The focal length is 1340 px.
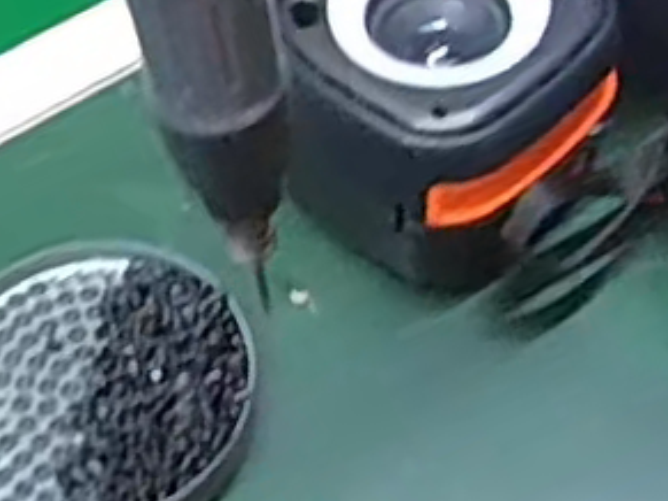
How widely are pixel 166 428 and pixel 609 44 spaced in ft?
0.671

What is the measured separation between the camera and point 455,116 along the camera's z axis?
43.7 cm

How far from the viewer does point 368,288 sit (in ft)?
1.633

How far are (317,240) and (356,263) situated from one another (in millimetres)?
18

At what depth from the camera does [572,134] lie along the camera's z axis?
1.589 feet

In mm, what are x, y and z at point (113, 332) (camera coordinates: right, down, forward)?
(-79, 29, 475)

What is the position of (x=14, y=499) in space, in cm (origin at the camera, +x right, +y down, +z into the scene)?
(-10.7, 8.3, 44.2)

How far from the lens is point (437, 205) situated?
0.457m

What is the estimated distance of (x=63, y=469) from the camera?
446 millimetres

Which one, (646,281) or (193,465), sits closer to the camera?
(193,465)

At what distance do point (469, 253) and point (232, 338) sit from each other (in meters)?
0.099

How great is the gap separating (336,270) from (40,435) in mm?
125

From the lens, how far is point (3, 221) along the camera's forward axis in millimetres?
524

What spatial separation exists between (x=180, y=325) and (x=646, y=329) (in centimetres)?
16.9

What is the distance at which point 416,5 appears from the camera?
488 mm

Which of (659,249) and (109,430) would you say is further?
(659,249)

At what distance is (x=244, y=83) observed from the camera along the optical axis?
29.9 cm

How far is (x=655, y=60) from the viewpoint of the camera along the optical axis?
49.3 cm

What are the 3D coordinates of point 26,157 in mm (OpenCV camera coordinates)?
(-125, -38, 545)

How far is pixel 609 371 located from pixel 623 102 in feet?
0.326

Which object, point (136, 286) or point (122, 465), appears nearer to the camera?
point (122, 465)
